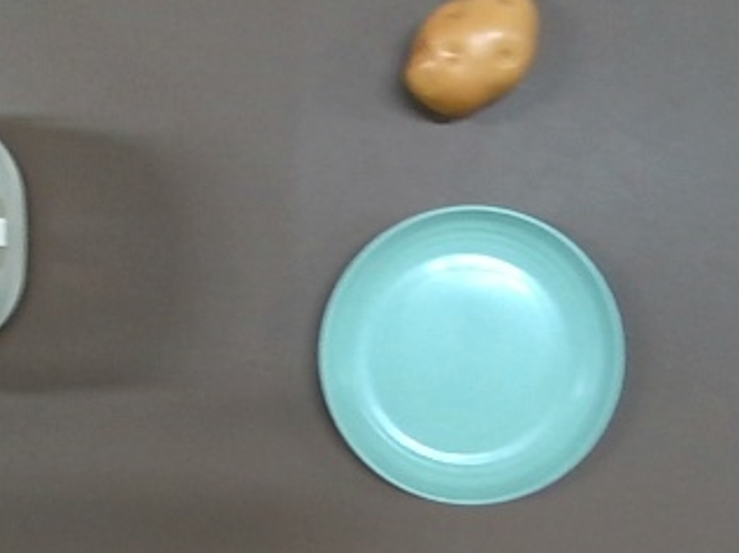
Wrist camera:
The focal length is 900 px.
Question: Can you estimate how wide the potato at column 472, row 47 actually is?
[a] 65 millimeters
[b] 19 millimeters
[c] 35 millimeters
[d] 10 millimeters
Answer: a

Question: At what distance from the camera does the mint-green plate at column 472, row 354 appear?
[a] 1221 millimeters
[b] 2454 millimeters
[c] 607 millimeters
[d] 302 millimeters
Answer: c

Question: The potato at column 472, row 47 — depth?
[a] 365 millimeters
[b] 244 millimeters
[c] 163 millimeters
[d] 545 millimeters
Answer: d

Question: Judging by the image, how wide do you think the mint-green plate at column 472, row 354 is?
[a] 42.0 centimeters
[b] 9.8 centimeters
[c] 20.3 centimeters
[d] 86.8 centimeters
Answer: c

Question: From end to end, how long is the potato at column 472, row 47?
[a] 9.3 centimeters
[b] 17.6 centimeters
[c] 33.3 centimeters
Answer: a

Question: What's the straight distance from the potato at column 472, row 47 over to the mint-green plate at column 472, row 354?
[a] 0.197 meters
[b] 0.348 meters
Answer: a

